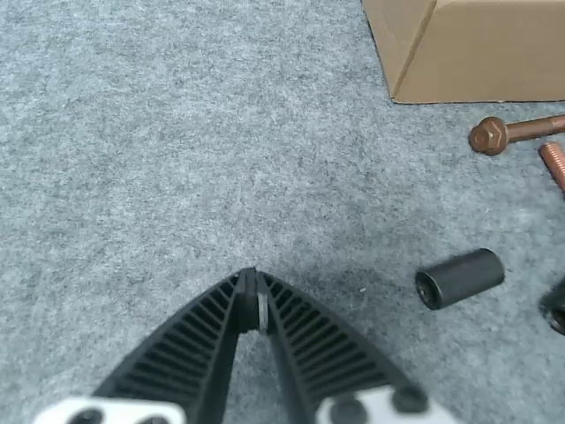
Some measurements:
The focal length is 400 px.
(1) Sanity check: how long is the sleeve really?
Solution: About 38 mm.
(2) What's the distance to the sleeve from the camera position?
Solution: About 172 mm.
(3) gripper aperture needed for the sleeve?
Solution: About 18 mm.
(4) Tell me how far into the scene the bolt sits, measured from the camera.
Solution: About 210 mm.
